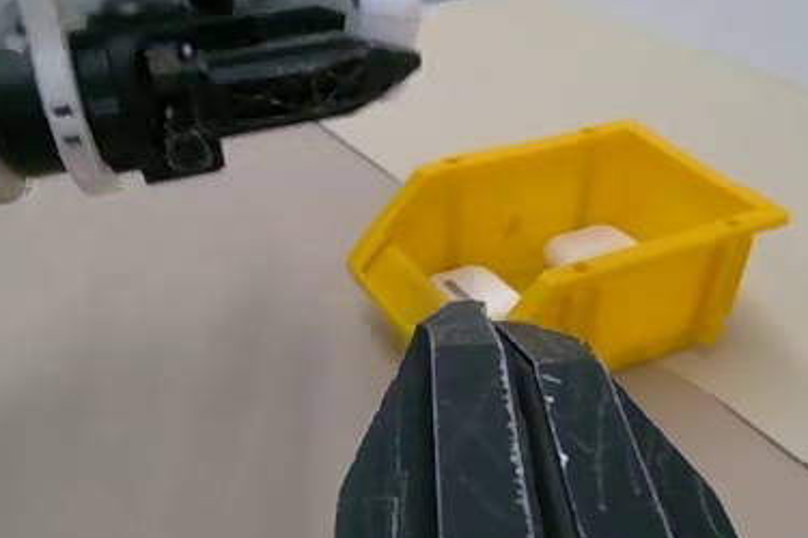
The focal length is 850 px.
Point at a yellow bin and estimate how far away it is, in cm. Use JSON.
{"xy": [490, 209], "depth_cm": 42.8}
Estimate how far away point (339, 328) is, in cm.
43.4
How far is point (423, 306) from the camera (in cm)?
38.4
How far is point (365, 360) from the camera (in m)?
0.41
